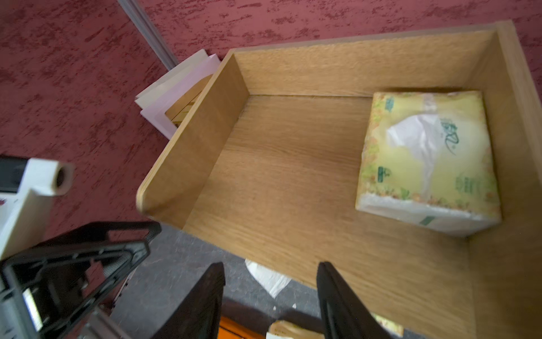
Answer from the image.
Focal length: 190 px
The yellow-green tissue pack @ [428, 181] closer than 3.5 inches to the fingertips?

no

